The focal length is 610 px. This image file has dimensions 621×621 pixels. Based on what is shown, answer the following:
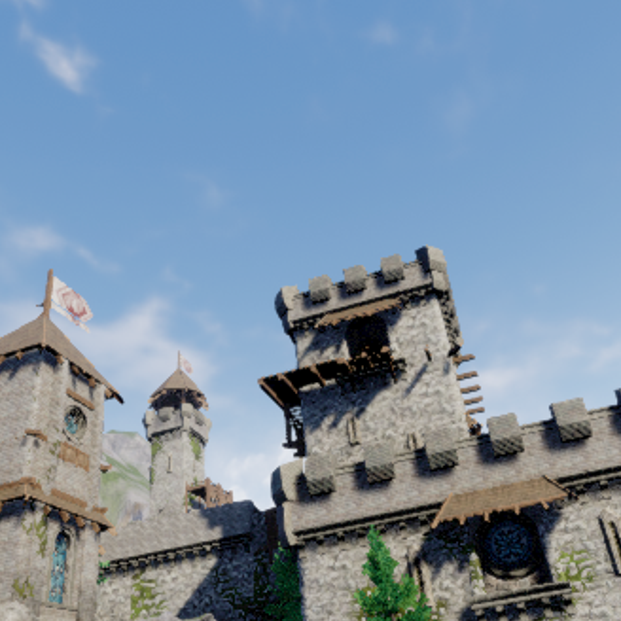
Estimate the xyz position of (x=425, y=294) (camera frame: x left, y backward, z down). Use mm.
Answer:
(-7547, -39707, -775)

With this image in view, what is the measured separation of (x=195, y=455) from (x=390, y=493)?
55.5m

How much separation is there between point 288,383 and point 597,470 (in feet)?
63.5

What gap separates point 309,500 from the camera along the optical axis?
93.2ft

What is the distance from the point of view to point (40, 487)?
31.9 meters

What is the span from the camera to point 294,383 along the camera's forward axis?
38.6 meters

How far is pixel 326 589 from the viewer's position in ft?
85.6

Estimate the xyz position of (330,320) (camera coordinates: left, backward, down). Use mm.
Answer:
(-1399, -39968, 966)

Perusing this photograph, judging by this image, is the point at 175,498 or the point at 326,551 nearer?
the point at 326,551

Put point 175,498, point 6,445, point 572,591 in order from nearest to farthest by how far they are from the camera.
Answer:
1. point 572,591
2. point 6,445
3. point 175,498

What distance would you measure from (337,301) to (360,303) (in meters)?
1.62

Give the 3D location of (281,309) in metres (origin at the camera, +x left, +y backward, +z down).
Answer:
(1.89, -42.51, 0.27)

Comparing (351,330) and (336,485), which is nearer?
(336,485)

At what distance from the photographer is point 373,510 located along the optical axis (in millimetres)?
27051

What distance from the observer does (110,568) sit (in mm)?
44679

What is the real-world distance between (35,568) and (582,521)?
2601 cm

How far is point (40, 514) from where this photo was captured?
3083 cm

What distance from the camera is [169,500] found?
72.9 metres

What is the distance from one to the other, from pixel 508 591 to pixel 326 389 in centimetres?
1813

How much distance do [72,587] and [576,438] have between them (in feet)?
87.8

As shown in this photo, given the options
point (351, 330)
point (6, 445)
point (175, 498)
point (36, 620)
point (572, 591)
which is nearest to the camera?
point (572, 591)

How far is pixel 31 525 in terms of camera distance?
99.2ft
